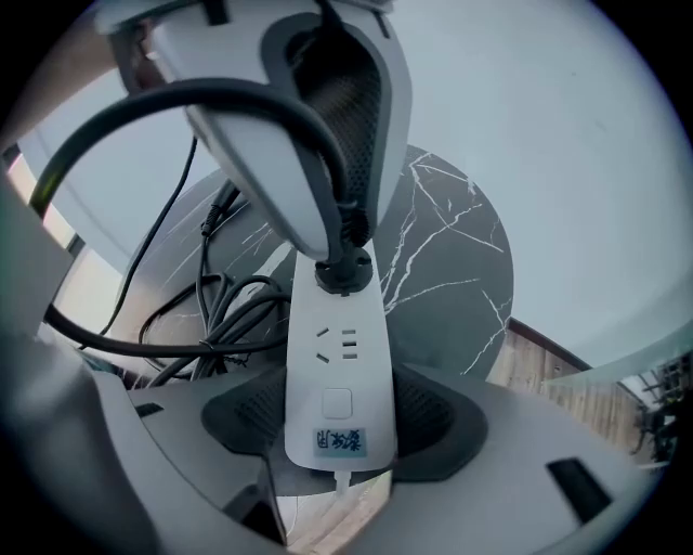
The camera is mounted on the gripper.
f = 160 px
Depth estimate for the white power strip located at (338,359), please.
Close to 3.3 in.
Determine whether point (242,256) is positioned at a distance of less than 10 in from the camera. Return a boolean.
True
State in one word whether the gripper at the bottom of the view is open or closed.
Closed
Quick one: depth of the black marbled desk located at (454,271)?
5.5 in from the camera.
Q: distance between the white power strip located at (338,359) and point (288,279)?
I get 3.6 in.
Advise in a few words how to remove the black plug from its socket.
Grip the plug body, not the cable
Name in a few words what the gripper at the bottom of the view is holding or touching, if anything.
The sides of a white power strip
